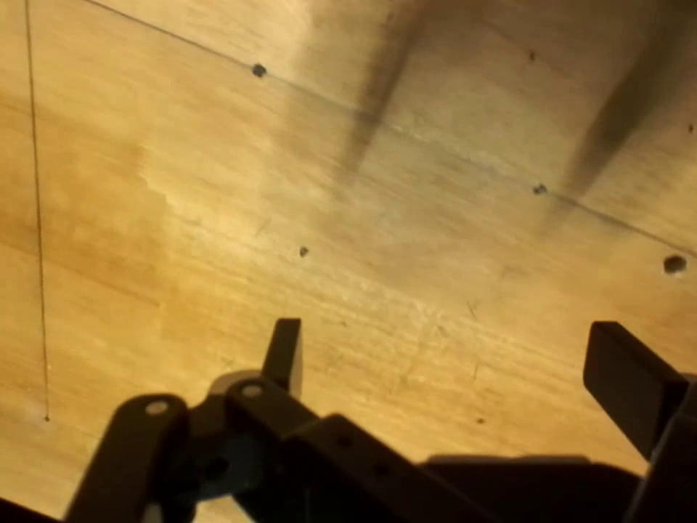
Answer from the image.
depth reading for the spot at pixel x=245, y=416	10.6 cm
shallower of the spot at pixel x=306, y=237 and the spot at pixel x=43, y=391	the spot at pixel x=306, y=237
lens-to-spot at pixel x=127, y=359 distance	33.3 cm
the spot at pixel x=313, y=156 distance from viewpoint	23.9 cm
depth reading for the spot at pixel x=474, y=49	20.2 cm
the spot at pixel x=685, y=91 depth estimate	19.6 cm
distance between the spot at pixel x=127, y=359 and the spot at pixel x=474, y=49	26.8 cm
